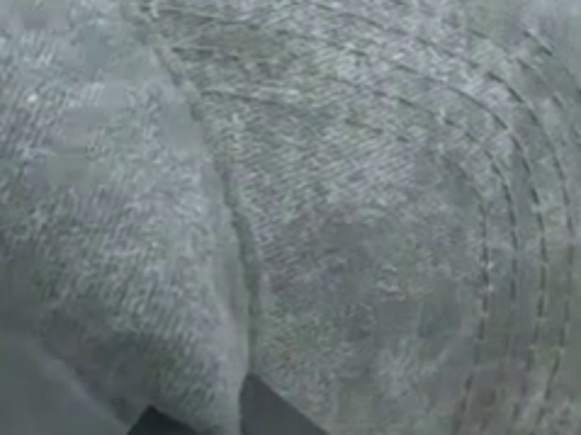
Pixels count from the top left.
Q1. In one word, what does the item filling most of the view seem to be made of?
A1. Fabric

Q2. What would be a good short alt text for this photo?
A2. A close-up of a worn grey cap with curved rows of stitching on its brim.

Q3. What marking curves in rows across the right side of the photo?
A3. Parallel lines of stitching

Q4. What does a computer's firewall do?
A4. It monitors network traffic and blocks connections that its rules don't allow.

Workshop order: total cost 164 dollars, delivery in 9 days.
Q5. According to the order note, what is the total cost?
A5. The total cost is 164 dollars.

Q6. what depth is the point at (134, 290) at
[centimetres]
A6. 9.0 cm

